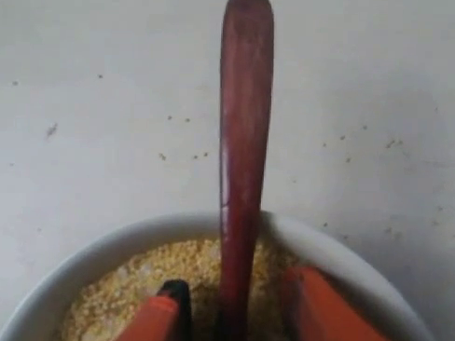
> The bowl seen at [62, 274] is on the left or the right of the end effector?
left
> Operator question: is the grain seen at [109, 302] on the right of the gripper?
no
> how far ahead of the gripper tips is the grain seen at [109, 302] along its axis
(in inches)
around 0.4in
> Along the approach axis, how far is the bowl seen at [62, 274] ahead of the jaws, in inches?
around 0.4in
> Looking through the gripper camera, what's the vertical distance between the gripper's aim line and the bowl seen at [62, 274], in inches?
up: 0.3in
